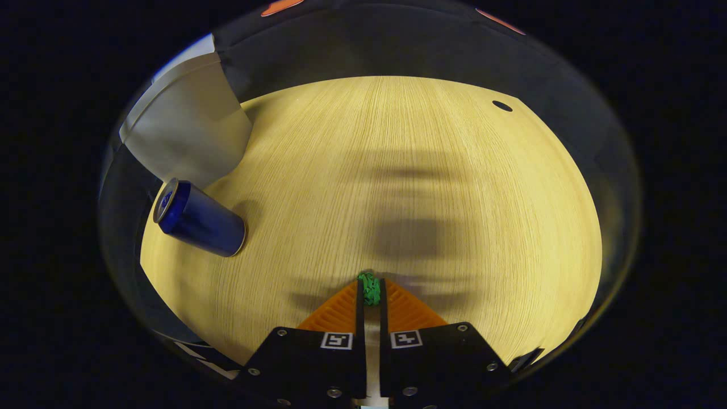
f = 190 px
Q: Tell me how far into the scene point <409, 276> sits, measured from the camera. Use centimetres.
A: 16.1 centimetres
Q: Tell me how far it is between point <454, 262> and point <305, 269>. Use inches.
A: 6.0 inches
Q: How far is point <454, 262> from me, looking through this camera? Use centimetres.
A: 16.1 centimetres
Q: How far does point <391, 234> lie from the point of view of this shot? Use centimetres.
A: 18.3 centimetres
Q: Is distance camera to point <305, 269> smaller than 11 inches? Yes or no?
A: Yes
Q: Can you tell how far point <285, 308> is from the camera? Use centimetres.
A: 15.8 centimetres
